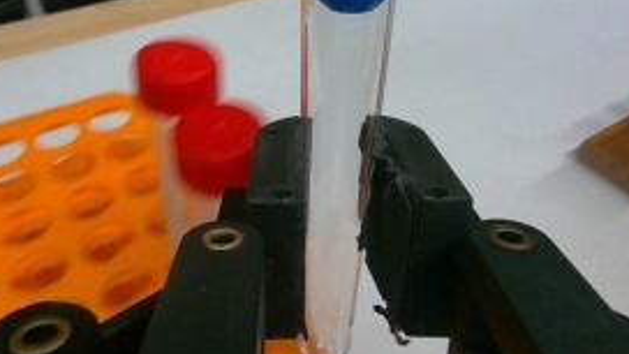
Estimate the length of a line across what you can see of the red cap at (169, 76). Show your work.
Real size ≈ 1.9 cm
Edges: (136, 80), (217, 72)
Apparent size = √((217 − 136)² + (80 − 72)²) = 81 px
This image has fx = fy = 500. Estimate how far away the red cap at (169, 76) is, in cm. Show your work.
Depth = focal length × real size / apparent size = 500 × 1.9 / 81 = 11.7 cm
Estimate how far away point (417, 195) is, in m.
0.074
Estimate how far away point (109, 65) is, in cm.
34.3
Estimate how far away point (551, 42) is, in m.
0.390
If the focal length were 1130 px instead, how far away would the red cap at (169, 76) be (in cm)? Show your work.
Depth = focal length × real size / apparent size = 1130 × 1.9 / 81 = 26.5 cm
